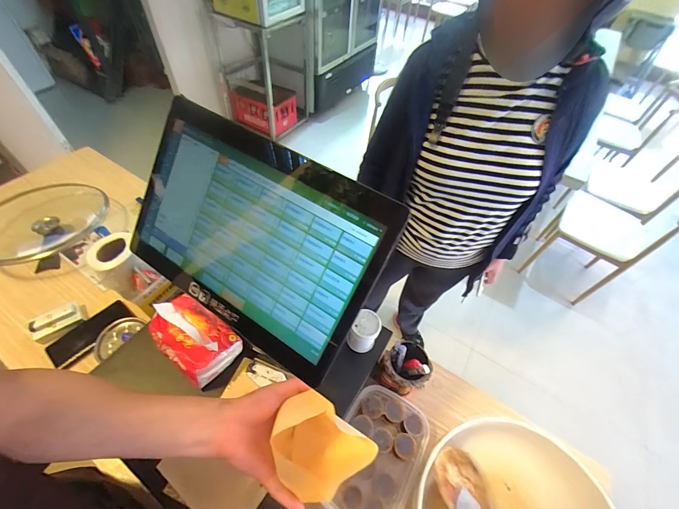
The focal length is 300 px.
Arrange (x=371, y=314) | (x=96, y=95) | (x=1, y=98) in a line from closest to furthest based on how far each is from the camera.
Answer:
(x=371, y=314) → (x=1, y=98) → (x=96, y=95)

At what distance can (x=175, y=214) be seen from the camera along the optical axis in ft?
1.306

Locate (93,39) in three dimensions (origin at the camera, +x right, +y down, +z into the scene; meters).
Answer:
(-1.467, -1.283, 1.793)

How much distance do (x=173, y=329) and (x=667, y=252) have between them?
9.187ft

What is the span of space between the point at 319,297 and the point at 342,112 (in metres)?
2.331

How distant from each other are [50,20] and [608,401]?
11.727 feet

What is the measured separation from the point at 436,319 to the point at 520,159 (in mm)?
992

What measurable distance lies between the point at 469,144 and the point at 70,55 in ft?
8.195

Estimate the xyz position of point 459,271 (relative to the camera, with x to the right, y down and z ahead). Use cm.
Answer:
(36.2, 5.1, 90.7)

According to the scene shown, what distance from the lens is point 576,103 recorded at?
0.538 metres

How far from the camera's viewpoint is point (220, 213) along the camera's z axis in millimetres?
373

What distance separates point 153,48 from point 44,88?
0.861 meters

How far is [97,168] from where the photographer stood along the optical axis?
919 mm

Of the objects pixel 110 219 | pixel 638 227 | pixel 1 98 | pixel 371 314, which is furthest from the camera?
pixel 638 227

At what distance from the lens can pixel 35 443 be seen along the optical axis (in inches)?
11.65

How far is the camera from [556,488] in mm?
491

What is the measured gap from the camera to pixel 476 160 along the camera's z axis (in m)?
0.611

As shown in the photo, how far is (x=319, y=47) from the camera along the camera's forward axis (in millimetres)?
2085

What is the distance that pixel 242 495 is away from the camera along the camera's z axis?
1.356 ft

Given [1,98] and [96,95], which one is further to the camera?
[96,95]

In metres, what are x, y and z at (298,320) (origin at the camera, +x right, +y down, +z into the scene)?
(-0.047, 0.076, 0.347)

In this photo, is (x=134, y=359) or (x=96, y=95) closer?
(x=134, y=359)

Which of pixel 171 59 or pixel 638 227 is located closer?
pixel 638 227
